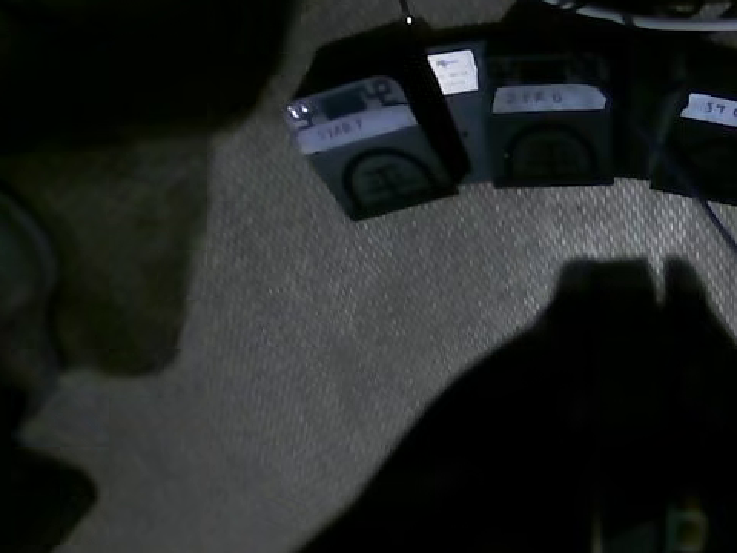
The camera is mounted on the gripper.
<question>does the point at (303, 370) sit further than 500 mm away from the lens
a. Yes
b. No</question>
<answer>a. Yes</answer>
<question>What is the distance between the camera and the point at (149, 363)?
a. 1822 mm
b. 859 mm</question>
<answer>b. 859 mm</answer>
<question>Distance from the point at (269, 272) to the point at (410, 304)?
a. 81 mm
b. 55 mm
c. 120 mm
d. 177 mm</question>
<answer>c. 120 mm</answer>
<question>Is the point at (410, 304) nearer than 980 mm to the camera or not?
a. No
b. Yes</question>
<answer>b. Yes</answer>
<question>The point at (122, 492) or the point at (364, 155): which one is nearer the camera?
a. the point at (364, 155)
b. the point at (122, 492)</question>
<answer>a. the point at (364, 155)</answer>
